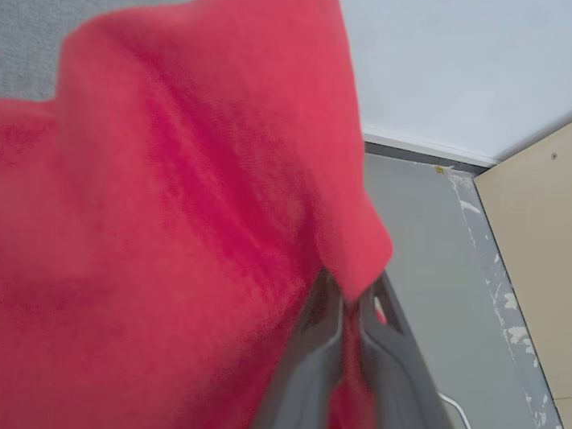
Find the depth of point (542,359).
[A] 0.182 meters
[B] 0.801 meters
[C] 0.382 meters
B
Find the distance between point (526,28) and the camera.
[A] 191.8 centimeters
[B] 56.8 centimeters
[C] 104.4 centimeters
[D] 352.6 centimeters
B
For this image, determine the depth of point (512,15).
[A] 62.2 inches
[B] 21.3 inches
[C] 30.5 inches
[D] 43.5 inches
B
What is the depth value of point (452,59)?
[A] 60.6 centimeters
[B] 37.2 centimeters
A
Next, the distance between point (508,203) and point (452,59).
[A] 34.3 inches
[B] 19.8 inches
B
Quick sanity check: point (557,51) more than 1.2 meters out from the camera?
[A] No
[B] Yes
A
